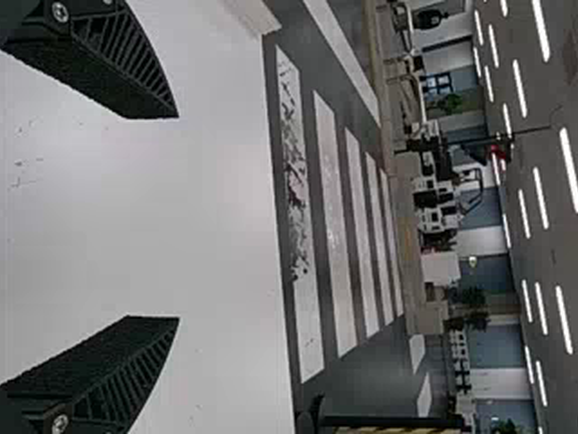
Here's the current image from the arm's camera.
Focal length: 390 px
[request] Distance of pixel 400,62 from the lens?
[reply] Around 690.5 cm.
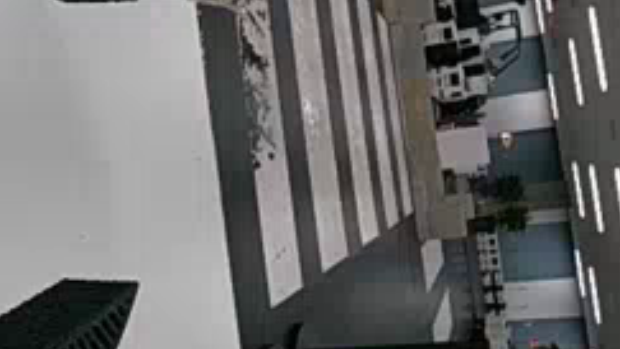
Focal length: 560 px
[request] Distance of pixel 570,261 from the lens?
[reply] Around 1330.9 cm.
